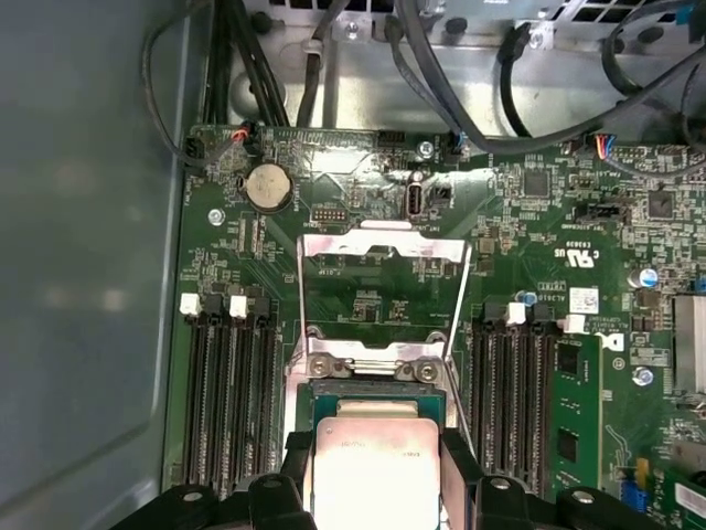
In the actual world, the spot at <70, 107> is how far from the spot at <539, 338>, in cm? Just the number.
19.1
what is distance of the spot at <366, 219> to the camera
[cm] Just the number.
20.0
What's the depth to the spot at <521, 305>, in cm? Just the number.
17.9
What's the distance to the spot at <290, 469> from the camera position, in cm? Just the number.
12.2
Which has the lower depth value, the spot at <539, 338> or the spot at <70, 107>?
spot at <70, 107>
